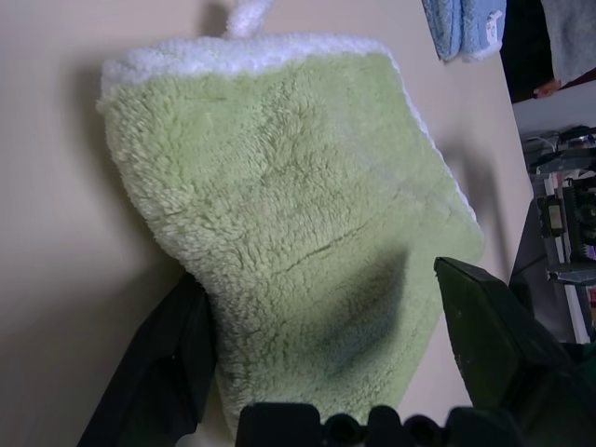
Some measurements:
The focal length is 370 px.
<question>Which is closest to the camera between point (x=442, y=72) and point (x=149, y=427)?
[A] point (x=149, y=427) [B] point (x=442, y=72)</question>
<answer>A</answer>
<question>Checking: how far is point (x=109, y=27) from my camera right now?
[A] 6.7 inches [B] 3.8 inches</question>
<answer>B</answer>
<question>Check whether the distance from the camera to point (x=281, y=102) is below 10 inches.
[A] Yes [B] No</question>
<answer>A</answer>
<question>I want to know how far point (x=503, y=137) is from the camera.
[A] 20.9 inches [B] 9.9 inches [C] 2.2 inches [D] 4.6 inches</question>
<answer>A</answer>
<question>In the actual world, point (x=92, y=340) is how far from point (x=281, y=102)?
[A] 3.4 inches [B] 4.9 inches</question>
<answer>A</answer>
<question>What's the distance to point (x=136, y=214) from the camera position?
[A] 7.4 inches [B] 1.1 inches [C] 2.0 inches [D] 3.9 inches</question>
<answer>D</answer>
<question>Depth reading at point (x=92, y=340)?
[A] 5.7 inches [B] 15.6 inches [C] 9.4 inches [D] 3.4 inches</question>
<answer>D</answer>
